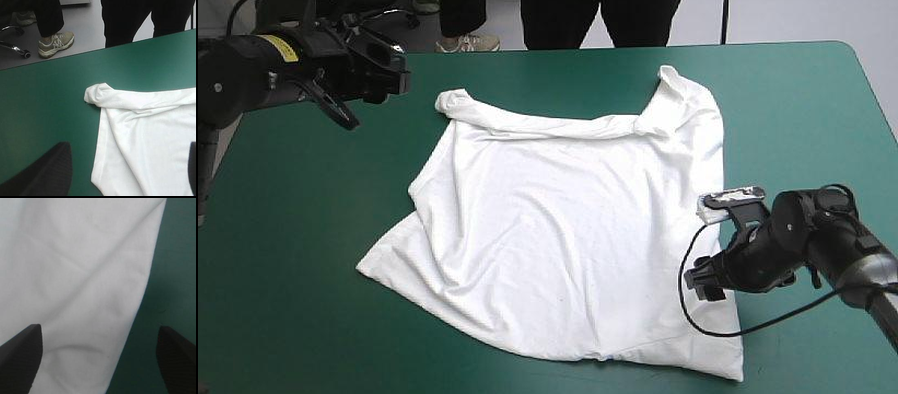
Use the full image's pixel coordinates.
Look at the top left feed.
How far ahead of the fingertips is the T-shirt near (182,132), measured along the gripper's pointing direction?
About 34.2 centimetres.
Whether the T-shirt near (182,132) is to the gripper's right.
Yes.
